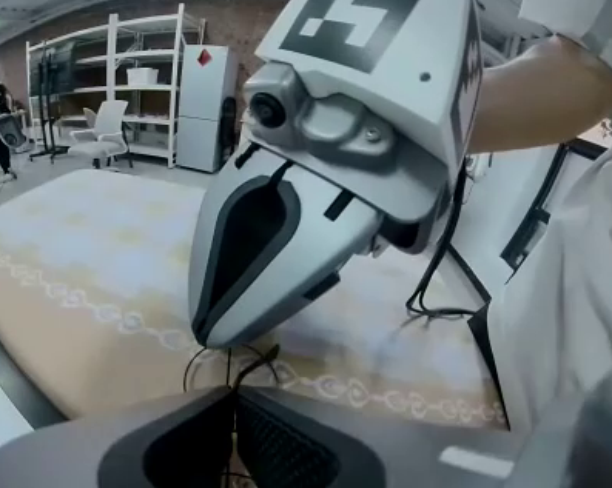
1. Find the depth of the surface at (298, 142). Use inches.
4.9 in
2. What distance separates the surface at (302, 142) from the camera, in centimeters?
12.3 cm
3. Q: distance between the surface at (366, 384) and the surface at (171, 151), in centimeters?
335.9 cm
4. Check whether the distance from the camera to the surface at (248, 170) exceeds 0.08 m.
yes
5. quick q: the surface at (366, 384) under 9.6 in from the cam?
yes
